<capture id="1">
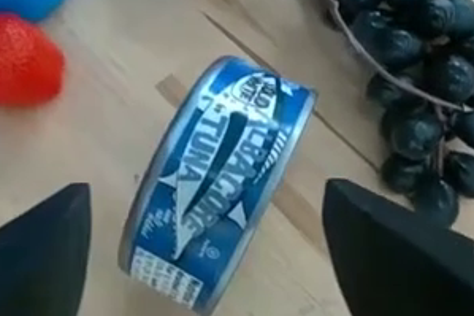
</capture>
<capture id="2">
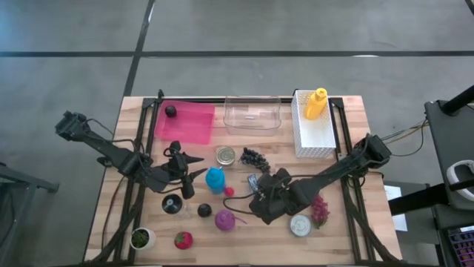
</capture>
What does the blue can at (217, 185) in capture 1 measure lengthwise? ~75 millimetres.
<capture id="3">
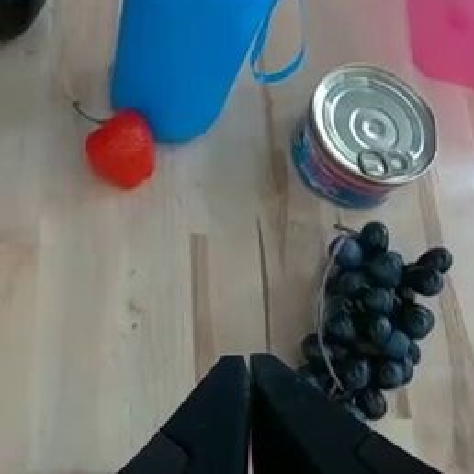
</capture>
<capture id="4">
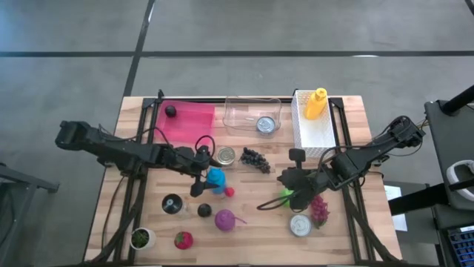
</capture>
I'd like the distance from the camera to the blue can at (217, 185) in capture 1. ~139 millimetres.
